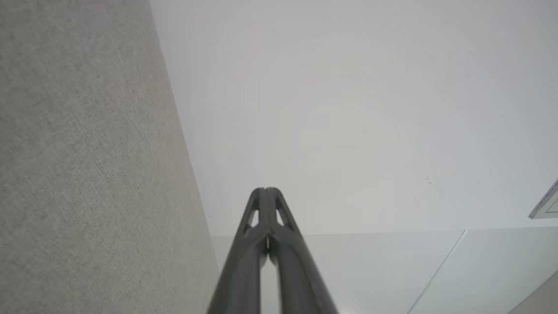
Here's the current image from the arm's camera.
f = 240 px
Point [400, 190] sits 60cm from the camera.
Weighing point [340, 44] against point [423, 129] for camera distance, the nearer is point [340, 44].
The camera's distance to point [490, 180] comes out to 59cm.
In camera coordinates, point [123, 38] has a depth of 22cm.
Point [132, 70] has a depth from the camera of 23cm.
Looking through the camera, point [62, 87] is about 15cm away.
The actual distance between point [490, 180] and point [340, 44] is close to 50cm.
